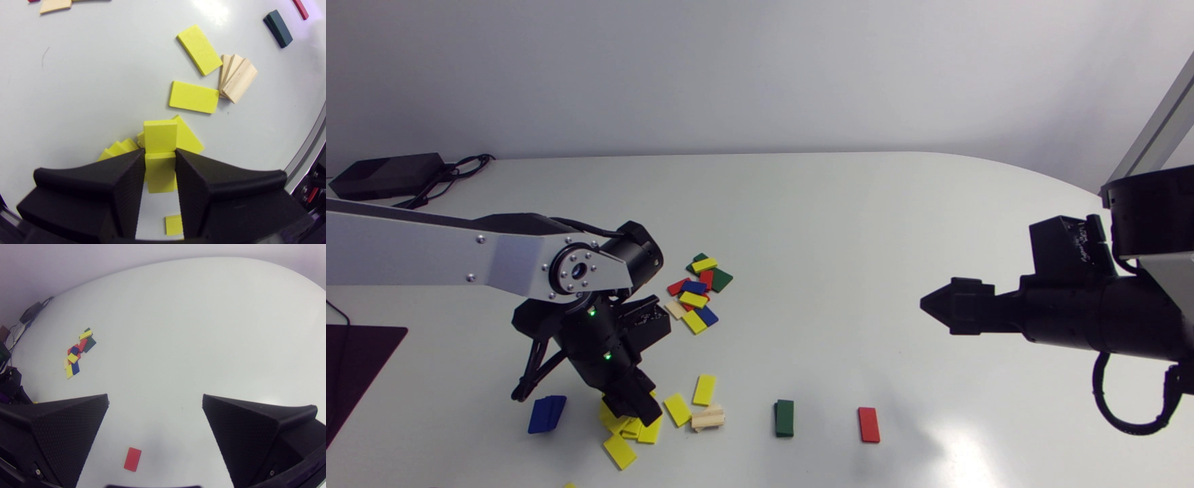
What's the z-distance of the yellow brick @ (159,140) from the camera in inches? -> 4.8
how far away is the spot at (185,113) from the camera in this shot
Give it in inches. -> 5.2
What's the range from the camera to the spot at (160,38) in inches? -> 4.5
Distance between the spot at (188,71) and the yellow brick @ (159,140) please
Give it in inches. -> 2.5
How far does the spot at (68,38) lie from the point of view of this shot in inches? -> 4.1
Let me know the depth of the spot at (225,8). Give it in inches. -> 4.4
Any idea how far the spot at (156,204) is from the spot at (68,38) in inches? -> 7.6
